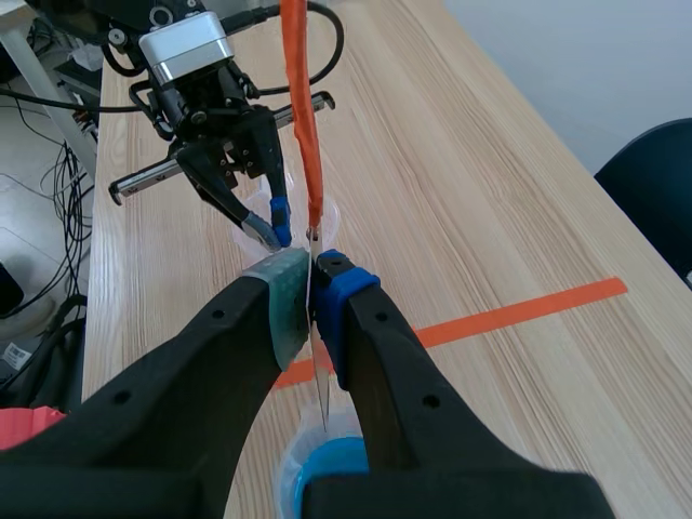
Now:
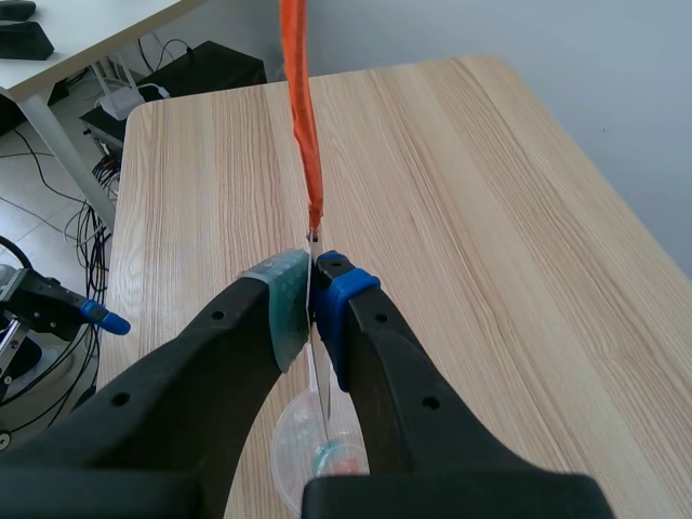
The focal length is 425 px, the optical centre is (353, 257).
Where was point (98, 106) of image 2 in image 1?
[71, 59]
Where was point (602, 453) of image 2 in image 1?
[492, 258]
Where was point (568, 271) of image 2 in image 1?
[477, 146]
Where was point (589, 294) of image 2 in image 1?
[492, 160]
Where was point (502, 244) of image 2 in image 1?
[425, 129]
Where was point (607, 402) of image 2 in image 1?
[499, 227]
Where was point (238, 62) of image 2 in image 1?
hidden
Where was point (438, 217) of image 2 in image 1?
[374, 112]
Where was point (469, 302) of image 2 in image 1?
[397, 167]
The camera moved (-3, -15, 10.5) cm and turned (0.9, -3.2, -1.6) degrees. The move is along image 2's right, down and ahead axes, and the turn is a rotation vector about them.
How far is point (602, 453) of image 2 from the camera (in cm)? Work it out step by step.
Match in image 1: (492, 258)
Lens distortion: small
Without the rotation = (492, 258) rotated by (-0.9, 3.2, 1.6) degrees = (519, 269)
Shift in y = 269 − 453 = -184 px
Pixels from centre = 269 − 257 = 12 px
Depth = (focal length × move down − pixels from centre × move ahead) ÷ shift = (425 × (-15) − 12 × 10.5) ÷ (-184) = (-6375 − 126) ÷ (-184) = -6501 ÷ (-184) = 35.3 cm
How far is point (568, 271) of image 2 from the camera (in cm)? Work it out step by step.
Match in image 1: (477, 146)
Lens distortion: small
Without the rotation = (477, 146) rotated by (-0.9, 3.2, 1.6) degrees = (506, 155)
Shift in y = 155 − 271 = -116 px
Pixels from centre = 155 − 257 = -102 px
Depth = (focal length × move down − pixels from centre × move ahead) ÷ shift = (425 × (-15) − (-102) × 10.5) ÷ (-116) = (-6375 − (-1071)) ÷ (-116) = -5304 ÷ (-116) = 45.7 cm
